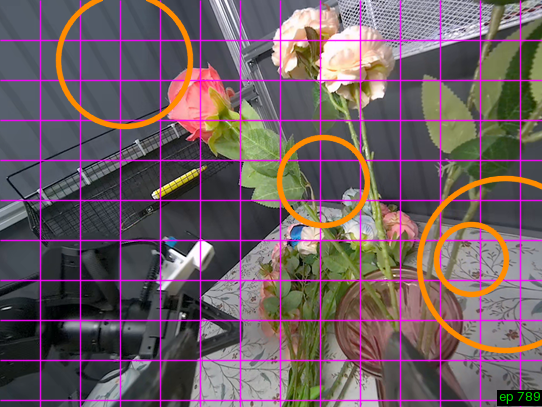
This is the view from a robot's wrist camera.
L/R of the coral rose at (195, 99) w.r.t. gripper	left
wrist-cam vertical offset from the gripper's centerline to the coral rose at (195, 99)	3.2 cm up
